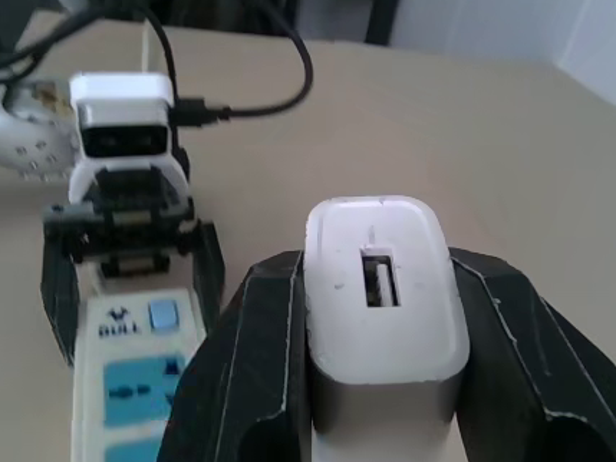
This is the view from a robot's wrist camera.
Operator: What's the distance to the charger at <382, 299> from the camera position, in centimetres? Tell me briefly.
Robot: About 8.4 centimeters.
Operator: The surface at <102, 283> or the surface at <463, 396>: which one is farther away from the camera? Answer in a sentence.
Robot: The surface at <102, 283> lies farther out.
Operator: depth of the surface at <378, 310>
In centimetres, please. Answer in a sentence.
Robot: The surface at <378, 310> sits about 8.1 centimeters away.
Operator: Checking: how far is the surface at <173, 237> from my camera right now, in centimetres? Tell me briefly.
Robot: 32.8 centimeters or so.
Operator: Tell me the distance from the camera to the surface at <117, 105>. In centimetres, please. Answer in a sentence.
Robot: It's 27.5 centimeters away.
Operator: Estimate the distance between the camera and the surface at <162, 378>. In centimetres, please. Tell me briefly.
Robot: 25.9 centimeters or so.
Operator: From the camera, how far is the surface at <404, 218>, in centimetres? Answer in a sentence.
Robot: I'd say 9.3 centimeters.
